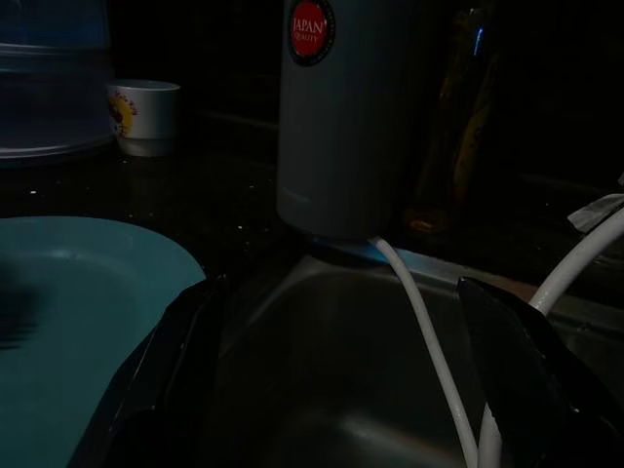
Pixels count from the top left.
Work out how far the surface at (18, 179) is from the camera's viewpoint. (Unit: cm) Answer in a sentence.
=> Looking through the camera, the surface at (18, 179) is about 38 cm away.
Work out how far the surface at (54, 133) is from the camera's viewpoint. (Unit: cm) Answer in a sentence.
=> Looking through the camera, the surface at (54, 133) is about 43 cm away.
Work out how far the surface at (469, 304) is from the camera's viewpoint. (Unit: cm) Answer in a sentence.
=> Looking through the camera, the surface at (469, 304) is about 10 cm away.
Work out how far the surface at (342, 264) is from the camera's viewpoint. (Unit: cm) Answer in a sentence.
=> Looking through the camera, the surface at (342, 264) is about 35 cm away.
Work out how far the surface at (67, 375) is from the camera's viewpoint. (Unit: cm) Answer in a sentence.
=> Looking through the camera, the surface at (67, 375) is about 18 cm away.
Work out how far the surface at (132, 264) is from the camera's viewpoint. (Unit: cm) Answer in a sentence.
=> Looking through the camera, the surface at (132, 264) is about 25 cm away.
